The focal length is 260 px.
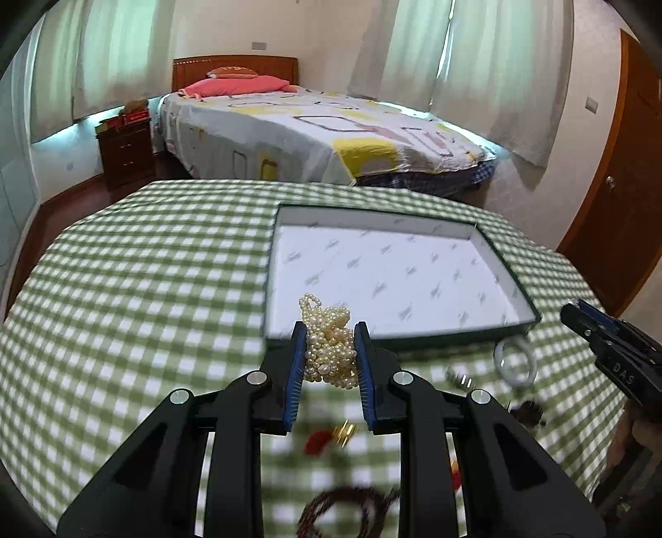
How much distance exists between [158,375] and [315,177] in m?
0.488

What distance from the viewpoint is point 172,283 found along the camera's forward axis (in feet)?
0.809

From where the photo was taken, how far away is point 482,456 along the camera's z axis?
1.70 inches

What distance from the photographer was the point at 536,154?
1058 mm

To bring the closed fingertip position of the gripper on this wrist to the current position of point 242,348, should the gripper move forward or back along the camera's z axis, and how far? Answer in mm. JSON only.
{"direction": "forward", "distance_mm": 78}

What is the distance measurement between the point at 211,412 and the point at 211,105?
4.307 ft

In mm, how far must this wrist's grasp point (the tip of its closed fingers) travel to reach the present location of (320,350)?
17

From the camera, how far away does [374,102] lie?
171.5 cm

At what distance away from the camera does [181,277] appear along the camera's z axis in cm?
25.6

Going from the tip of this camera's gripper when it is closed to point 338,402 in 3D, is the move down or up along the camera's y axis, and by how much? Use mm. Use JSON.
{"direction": "down", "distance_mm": 75}

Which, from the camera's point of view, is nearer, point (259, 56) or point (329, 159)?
point (329, 159)

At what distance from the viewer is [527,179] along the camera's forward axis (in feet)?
4.010

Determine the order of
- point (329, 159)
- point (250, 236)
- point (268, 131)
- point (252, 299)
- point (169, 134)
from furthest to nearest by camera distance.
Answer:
point (169, 134)
point (268, 131)
point (329, 159)
point (250, 236)
point (252, 299)

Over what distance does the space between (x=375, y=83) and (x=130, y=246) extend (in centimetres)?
205.3

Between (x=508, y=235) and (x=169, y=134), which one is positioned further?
(x=169, y=134)

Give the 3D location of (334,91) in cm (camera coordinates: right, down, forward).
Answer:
(3.3, -167.6, 201.6)

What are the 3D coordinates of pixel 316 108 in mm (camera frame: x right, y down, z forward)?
(-62, -650, 902)

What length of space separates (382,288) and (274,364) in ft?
0.707

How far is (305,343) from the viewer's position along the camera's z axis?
11.2 cm

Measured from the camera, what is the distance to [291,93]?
1.722m

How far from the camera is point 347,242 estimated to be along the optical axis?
343 mm

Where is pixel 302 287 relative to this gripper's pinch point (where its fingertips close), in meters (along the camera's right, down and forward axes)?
(-0.031, -0.013, 0.141)

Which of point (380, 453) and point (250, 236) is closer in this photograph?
point (380, 453)

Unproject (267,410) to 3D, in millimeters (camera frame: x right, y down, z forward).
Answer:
(-19, 43, 66)

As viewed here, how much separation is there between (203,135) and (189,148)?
26.7 cm

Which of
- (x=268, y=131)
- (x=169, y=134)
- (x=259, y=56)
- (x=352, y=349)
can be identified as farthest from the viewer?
(x=259, y=56)

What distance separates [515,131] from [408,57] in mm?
915
